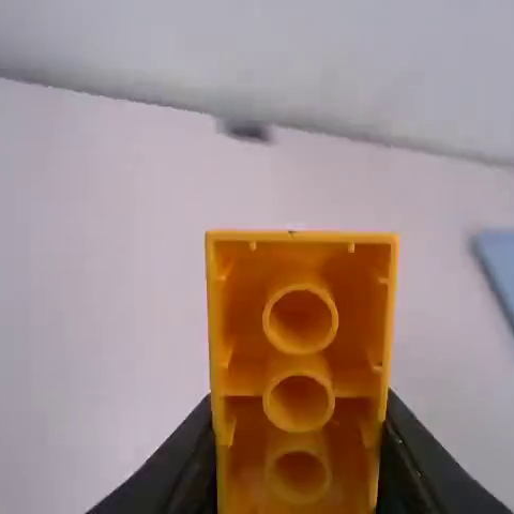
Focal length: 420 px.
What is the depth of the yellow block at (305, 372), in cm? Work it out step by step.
Real size ≈ 3.1 cm
Opposite edges: (210, 372), (389, 372)
Size in pixels = 389 − 210 = 179 px
Distance = focal length × real size / size in pixels = 420 × 3.1 / 179 = 7.3 cm
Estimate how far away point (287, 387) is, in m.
0.078
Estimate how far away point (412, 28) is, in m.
0.447
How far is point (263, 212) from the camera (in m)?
0.433
